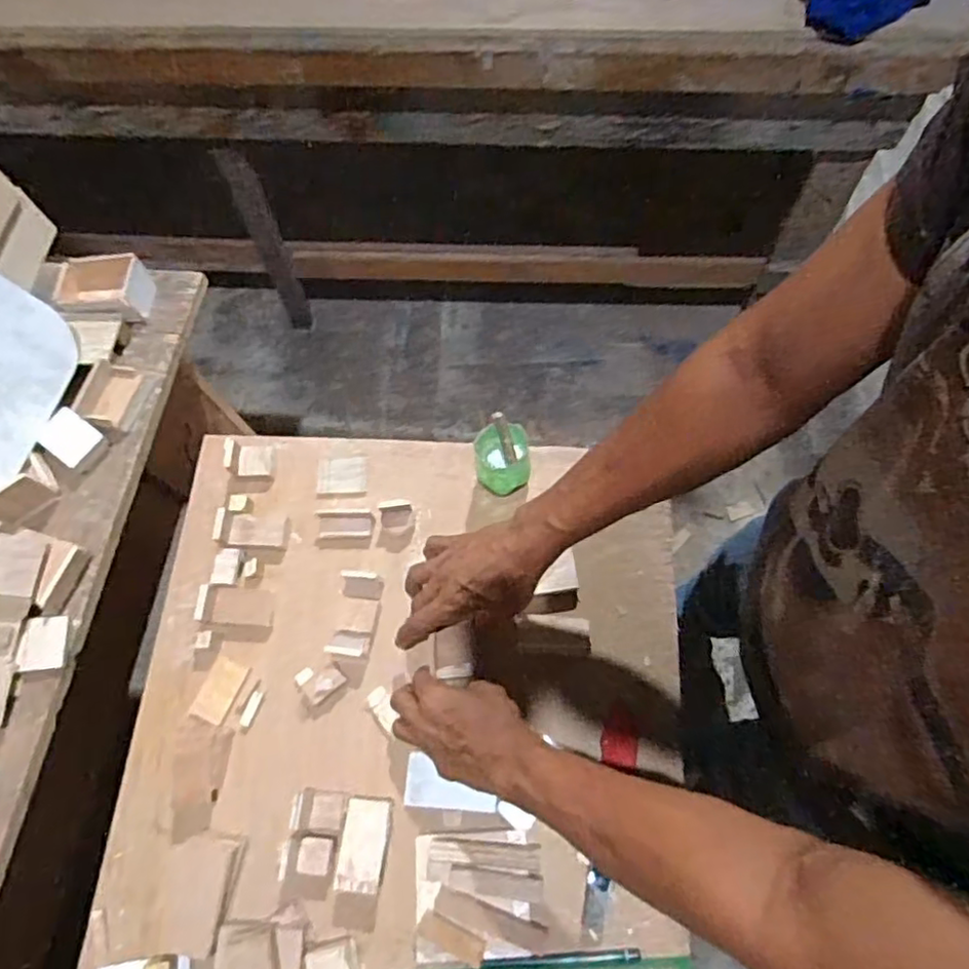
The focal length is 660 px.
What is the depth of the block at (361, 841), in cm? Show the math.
Edges: (371, 799), (354, 894)
True size ≈ 8.7 cm
Size in pixels = √((371 - 354)² + (894 - 799)²) = 97 px
Depth = focal length × true size / size in pixels = 660 × 8.7 / 97 = 59.2 cm
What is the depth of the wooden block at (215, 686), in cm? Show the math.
Edges: (236, 661), (203, 722)
True size ≈ 6.9 cm
Size in pixels = √((236 - 203)² + (722 - 661)²) = 69 px
Depth = focal length × true size / size in pixels = 660 × 6.9 / 69 = 66.0 cm
